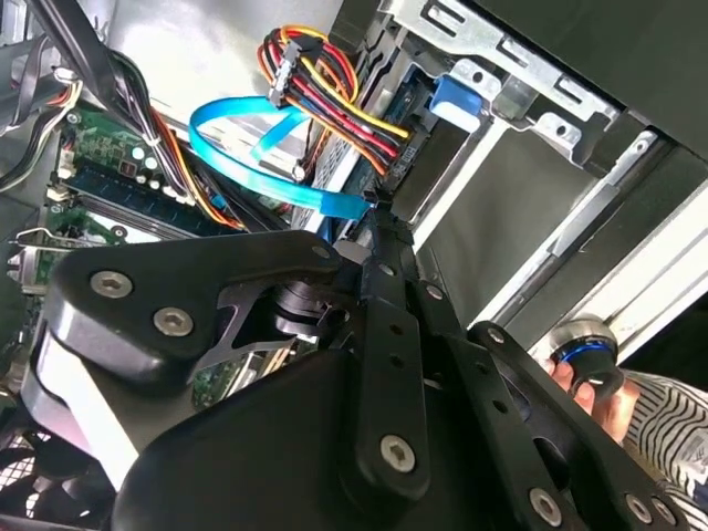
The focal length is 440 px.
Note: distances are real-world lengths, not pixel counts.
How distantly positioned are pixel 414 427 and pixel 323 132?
0.189m

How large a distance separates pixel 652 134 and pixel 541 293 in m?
0.065

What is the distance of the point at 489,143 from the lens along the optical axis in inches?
6.08

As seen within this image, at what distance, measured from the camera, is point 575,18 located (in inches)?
4.54

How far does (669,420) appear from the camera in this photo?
1.905 ft

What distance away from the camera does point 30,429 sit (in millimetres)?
321

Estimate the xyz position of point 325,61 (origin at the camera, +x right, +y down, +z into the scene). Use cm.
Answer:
(-1.1, -8.4, 18.2)

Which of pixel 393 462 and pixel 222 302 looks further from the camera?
pixel 222 302

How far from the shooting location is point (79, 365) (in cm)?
6.6

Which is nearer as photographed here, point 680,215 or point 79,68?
point 79,68

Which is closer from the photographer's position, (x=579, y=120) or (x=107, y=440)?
(x=107, y=440)

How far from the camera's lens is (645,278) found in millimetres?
393

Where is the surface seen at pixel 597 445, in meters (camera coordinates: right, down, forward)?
(0.051, 0.038, 0.090)

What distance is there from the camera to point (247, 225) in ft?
0.840

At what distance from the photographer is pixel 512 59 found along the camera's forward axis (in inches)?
4.94

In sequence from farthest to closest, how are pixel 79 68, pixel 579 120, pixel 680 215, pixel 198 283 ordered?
1. pixel 680 215
2. pixel 79 68
3. pixel 579 120
4. pixel 198 283

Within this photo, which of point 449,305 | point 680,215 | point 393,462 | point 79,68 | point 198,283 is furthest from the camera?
point 680,215

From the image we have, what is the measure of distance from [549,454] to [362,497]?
5.9cm

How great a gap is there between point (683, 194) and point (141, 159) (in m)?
0.295

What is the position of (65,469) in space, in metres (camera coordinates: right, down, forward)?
(-0.206, 0.149, 0.313)

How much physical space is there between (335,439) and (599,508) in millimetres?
52

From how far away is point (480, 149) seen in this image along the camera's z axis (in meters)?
0.156

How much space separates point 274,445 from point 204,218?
0.866ft
